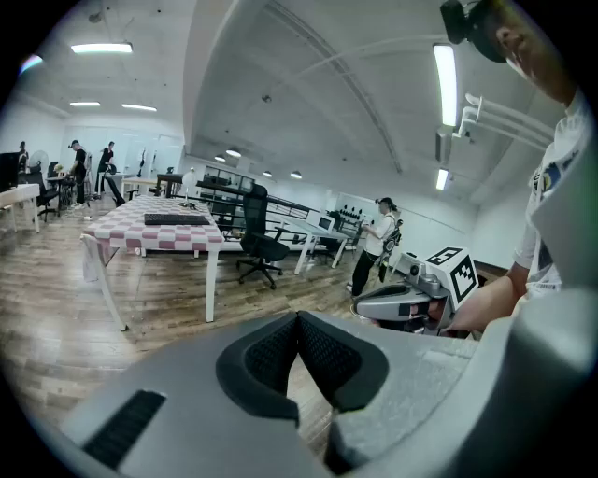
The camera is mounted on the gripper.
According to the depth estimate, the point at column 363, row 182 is 17.9 feet from the camera.
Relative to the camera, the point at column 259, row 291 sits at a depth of 5.3 feet.
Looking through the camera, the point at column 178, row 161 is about 13.3 feet away.
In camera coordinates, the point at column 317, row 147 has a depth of 15.7 feet.
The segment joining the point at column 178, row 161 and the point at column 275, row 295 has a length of 20.2 feet.
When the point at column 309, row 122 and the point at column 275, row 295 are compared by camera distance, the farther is the point at column 309, row 122.
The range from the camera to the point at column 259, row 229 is 6.2 feet.
